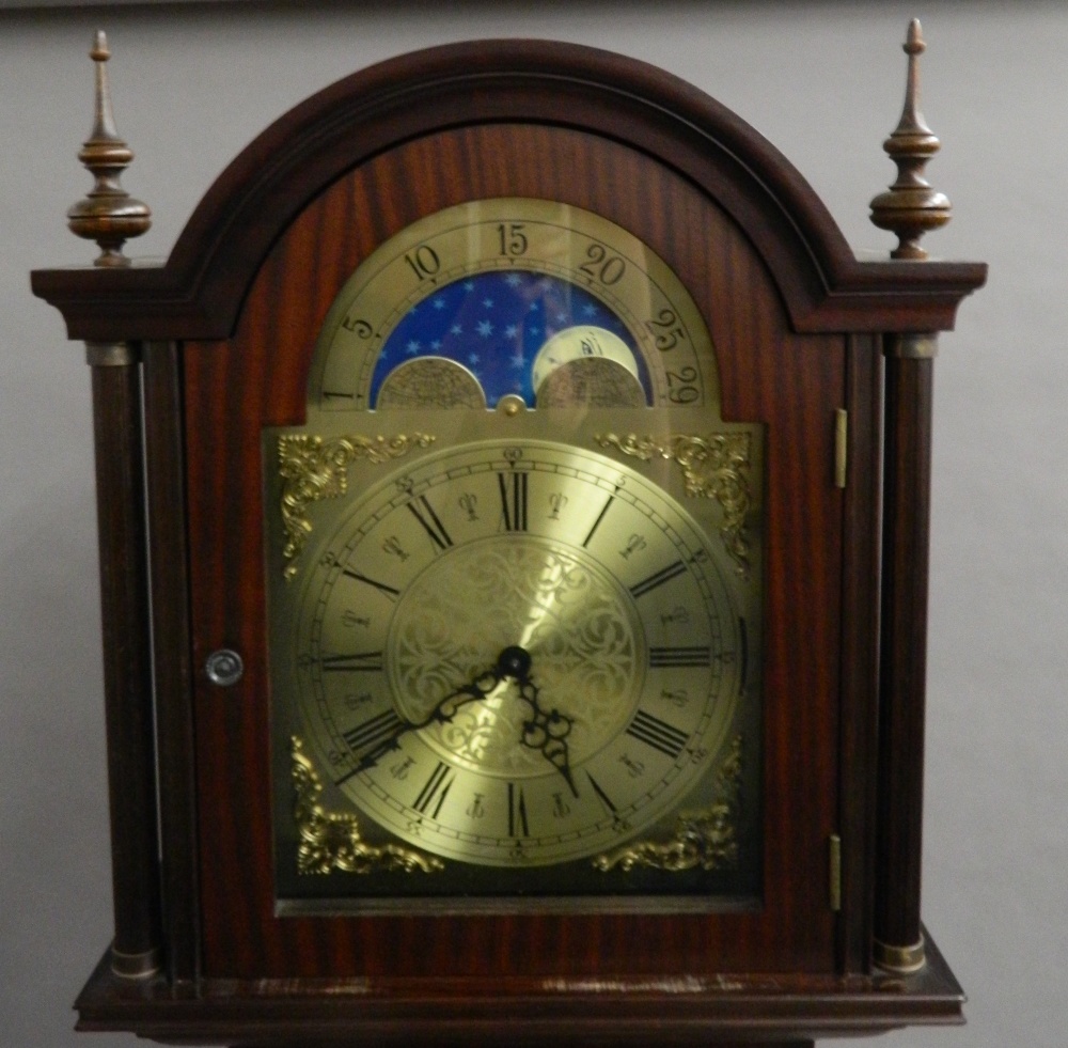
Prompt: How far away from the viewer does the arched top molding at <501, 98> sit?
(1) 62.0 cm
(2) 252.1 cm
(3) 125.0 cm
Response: (3) 125.0 cm

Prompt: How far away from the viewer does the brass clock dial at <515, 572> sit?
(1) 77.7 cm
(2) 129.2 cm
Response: (2) 129.2 cm

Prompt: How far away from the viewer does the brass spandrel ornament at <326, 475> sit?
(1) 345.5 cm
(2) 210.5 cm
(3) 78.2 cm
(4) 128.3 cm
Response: (4) 128.3 cm

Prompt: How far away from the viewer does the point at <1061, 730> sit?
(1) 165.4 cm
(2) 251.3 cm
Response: (1) 165.4 cm

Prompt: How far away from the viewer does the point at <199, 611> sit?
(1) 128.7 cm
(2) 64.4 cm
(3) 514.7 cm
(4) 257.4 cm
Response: (1) 128.7 cm

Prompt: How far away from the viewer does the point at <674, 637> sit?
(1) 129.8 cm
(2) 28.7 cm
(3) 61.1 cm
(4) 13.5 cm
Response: (1) 129.8 cm

